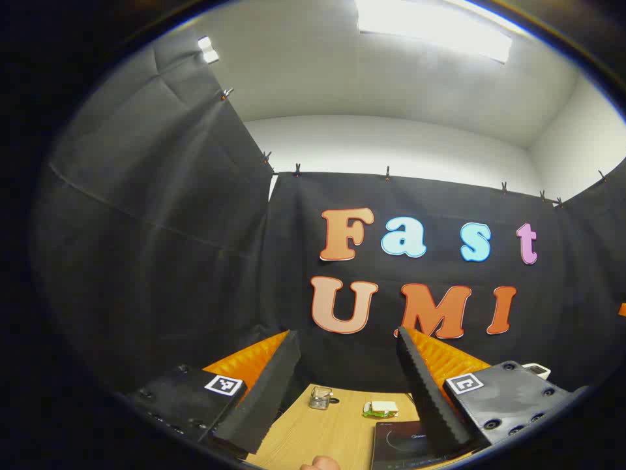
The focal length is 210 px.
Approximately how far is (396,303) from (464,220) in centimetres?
59.0

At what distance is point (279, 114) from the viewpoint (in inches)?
97.68

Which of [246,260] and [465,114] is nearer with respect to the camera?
[246,260]

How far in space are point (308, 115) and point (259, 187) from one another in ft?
6.95

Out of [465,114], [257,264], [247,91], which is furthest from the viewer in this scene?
[247,91]

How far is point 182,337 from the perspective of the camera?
0.49 meters

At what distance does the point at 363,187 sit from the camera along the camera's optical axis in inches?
43.12

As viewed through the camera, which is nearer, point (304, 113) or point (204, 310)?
point (204, 310)

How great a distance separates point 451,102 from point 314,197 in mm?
2157

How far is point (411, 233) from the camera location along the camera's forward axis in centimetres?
91.4

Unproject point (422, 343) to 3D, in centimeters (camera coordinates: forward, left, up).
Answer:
(10.6, -6.9, -8.1)

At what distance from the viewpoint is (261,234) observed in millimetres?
1056

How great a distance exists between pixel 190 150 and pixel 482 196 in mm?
1368

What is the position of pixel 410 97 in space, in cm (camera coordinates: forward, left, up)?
(169.8, -103.3, 181.2)

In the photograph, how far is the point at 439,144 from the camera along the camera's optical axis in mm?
1854

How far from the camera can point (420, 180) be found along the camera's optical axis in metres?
1.02

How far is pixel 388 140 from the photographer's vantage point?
202.6cm

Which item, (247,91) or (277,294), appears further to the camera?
(247,91)

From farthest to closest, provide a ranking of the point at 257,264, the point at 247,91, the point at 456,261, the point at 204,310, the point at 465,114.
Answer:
the point at 247,91 → the point at 465,114 → the point at 257,264 → the point at 456,261 → the point at 204,310

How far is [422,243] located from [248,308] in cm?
88.9

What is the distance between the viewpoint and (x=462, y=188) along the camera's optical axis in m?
0.93

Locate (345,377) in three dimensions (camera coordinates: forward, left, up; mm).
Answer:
(778, -128, -782)

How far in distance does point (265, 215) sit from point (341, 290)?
58.8 centimetres
